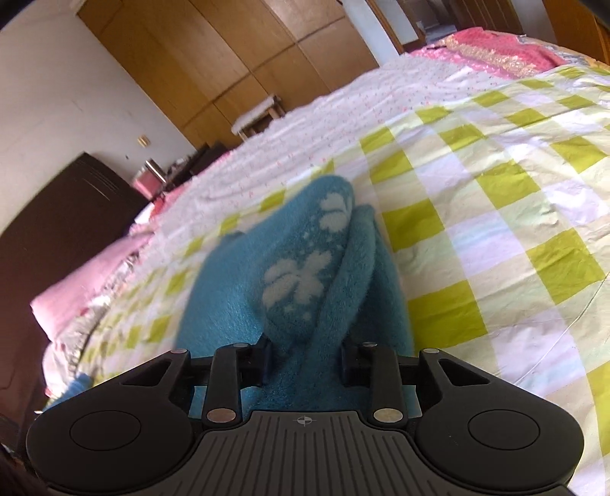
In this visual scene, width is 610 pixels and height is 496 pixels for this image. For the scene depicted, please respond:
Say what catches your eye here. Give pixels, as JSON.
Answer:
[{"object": "dark cabinet", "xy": [57, 229]}, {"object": "garment", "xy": [297, 282]}]

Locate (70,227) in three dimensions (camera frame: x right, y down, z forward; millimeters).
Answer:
(-1170, -186, 1053)

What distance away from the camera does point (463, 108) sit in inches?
13.91

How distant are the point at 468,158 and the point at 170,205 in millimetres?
1280

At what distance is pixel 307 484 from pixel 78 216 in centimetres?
160.5

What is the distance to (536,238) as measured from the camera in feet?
0.571

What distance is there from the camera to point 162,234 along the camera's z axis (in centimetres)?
95.5

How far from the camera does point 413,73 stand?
590 mm

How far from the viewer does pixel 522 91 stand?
29.9cm

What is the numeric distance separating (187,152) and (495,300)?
2530 mm

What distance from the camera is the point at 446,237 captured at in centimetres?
23.3

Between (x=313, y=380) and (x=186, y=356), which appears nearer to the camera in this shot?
(x=186, y=356)

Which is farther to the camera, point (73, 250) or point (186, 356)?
point (73, 250)

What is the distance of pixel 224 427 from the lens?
0.177 ft

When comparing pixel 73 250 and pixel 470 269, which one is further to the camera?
pixel 73 250

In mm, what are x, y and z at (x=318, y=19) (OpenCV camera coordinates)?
(93, -1699, 1433)

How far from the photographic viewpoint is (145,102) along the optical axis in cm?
185.3

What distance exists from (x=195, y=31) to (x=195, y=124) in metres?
0.841
